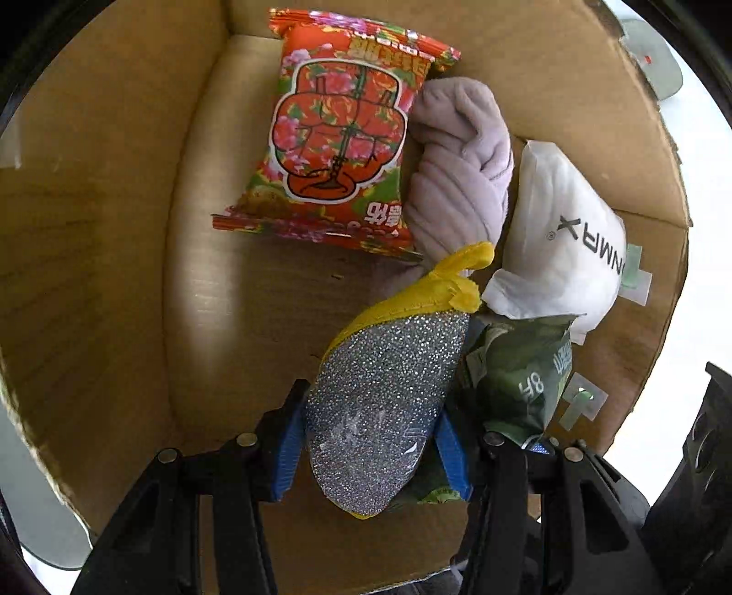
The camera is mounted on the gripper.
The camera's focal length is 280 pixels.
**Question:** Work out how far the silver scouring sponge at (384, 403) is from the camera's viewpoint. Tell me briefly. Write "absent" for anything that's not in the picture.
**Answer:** The depth is 3.7 in.

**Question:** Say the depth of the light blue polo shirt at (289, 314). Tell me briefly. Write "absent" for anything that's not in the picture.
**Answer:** absent

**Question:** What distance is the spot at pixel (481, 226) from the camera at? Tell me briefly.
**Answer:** I'd estimate 4.6 in.

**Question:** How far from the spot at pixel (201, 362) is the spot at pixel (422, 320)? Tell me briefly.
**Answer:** Looks like 5.1 in.

